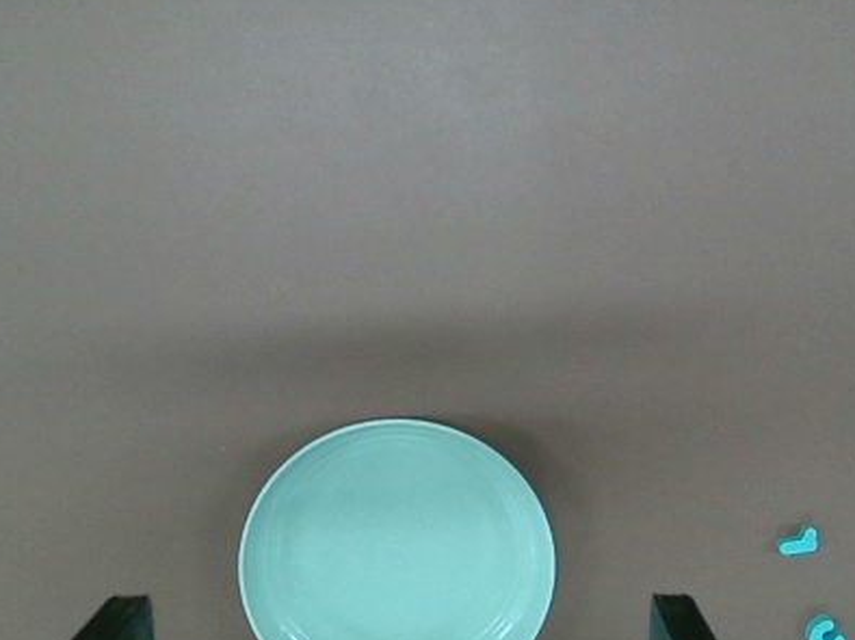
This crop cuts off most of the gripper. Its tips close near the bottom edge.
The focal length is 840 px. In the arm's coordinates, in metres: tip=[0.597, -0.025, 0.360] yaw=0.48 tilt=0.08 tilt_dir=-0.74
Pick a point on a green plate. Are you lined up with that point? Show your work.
Green plate: pixel (399, 565)
Spot straight below the gripper: (424, 301)
Gap right in the picture ≈ -0.020 m
Gap up in the picture ≈ -0.173 m
Picture right, in the arm's axes = (cos(yaw), sin(yaw)) = (cos(0.48), sin(0.48)) = (0.887, 0.462)
Picture up, in the arm's axes = (-sin(yaw), cos(yaw)) = (-0.462, 0.887)
Move = gap right × picture right + gap up × picture up = -0.020 × (0.887, 0.462) + (-0.173) × (-0.462, 0.887) = (0.062, -0.163) m
Target = tip + move = (0.597, -0.025) + (0.062, -0.163) = (0.659, -0.188) m
Length of the move = √(0.062² + (-0.163)²) = 0.174 m
Lined up (within 0.02 m)? 0.174 ≥ 0.02, so no
